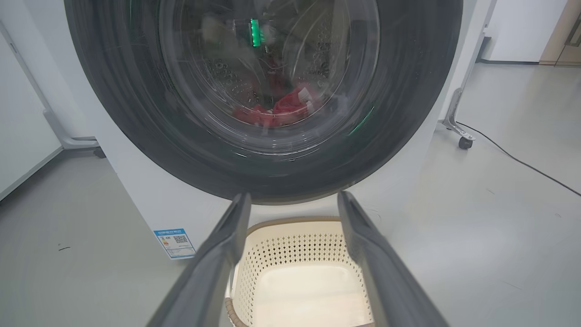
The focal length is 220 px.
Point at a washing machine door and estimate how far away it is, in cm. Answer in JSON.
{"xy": [136, 136], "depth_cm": 30.7}
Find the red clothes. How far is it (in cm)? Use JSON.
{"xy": [281, 109], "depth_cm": 43.9}
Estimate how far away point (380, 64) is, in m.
0.309
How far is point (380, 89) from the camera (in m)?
0.319
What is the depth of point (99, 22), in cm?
23.1
